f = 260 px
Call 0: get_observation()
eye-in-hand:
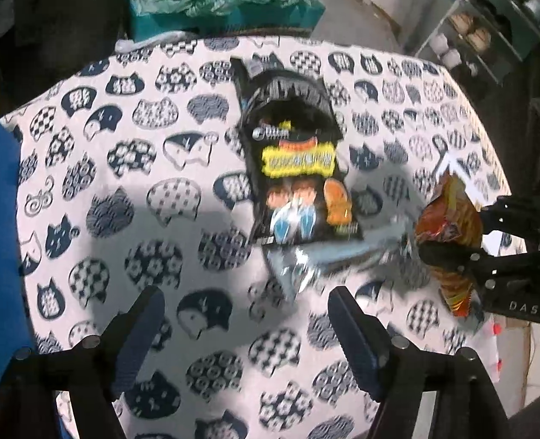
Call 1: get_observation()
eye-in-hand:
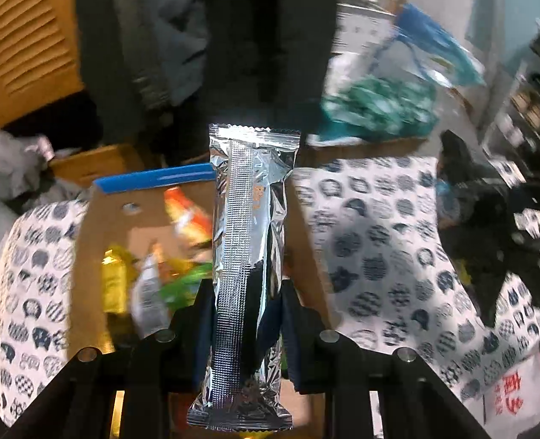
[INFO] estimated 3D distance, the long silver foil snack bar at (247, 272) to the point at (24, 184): 27.9 inches
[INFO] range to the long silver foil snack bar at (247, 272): 4.5 inches
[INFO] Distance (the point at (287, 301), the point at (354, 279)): 8.9 inches
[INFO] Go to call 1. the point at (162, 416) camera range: 1.8 inches
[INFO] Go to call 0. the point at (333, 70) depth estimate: 10.9 inches
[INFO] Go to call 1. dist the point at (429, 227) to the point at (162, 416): 16.9 inches
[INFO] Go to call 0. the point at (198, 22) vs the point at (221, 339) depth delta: 5.1 inches
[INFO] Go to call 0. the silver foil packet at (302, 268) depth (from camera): 7.2 inches
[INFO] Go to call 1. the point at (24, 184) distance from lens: 17.5 inches
